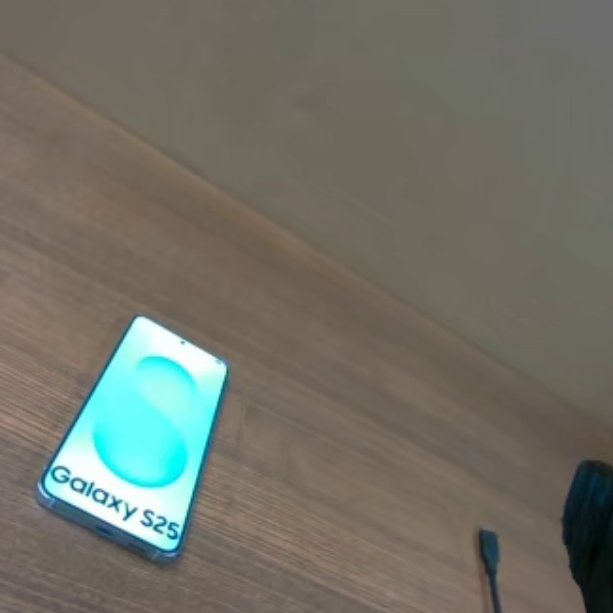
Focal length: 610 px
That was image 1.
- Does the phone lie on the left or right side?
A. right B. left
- B. left
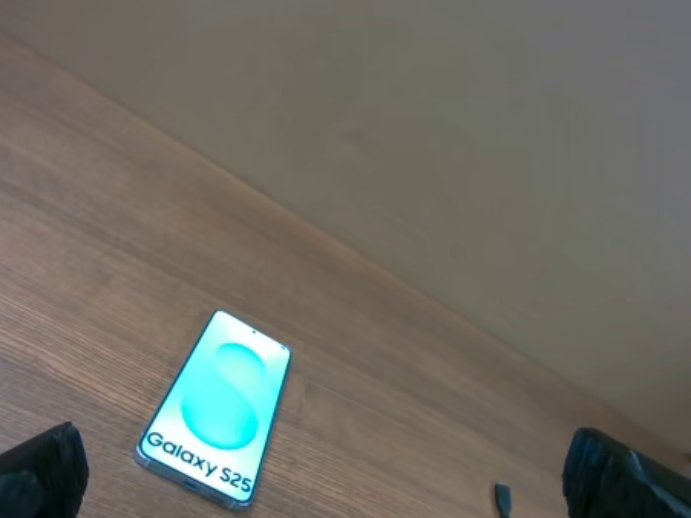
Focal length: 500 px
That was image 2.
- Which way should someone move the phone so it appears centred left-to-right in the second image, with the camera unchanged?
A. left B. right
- B. right
